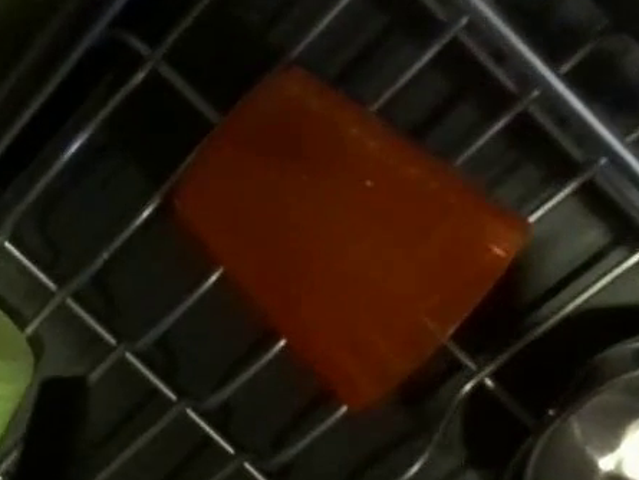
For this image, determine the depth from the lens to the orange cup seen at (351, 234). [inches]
12
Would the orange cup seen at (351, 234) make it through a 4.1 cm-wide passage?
no
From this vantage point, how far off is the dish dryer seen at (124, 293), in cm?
40
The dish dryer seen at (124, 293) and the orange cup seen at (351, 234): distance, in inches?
5
